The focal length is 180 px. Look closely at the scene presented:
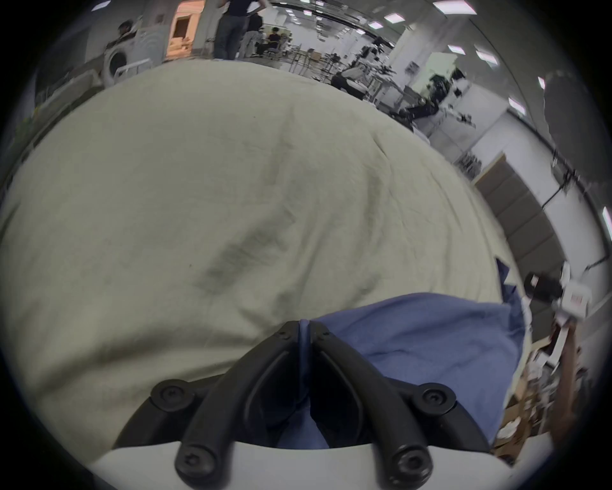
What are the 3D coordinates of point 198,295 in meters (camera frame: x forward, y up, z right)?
(0.084, -0.026, -0.058)

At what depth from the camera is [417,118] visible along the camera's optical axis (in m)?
1.734

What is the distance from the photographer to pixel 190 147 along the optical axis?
0.135 meters

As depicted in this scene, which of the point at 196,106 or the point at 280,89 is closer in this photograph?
the point at 196,106

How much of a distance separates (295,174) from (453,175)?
2.711 feet

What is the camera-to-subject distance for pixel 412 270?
0.510 ft

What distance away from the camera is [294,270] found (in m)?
0.111

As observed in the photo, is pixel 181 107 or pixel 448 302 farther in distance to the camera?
pixel 181 107

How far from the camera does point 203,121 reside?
16.4 centimetres

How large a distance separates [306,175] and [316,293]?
4.39 inches

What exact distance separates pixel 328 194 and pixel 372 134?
294mm

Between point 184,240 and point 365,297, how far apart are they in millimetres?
126

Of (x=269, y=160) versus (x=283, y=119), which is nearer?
(x=269, y=160)

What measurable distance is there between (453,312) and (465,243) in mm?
213

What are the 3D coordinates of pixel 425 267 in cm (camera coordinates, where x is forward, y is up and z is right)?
(16.6, -2.3, 12.8)

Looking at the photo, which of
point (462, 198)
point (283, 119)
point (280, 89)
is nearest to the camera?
point (283, 119)

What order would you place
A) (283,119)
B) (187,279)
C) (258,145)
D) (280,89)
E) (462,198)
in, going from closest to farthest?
(187,279)
(258,145)
(283,119)
(280,89)
(462,198)

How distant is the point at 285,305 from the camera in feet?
0.324

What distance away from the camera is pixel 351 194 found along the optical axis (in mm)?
175

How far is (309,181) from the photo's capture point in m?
0.162

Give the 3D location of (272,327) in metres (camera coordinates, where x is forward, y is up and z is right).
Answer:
(0.092, -0.044, -0.018)

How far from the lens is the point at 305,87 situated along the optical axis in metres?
0.421

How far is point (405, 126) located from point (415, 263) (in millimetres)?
2505
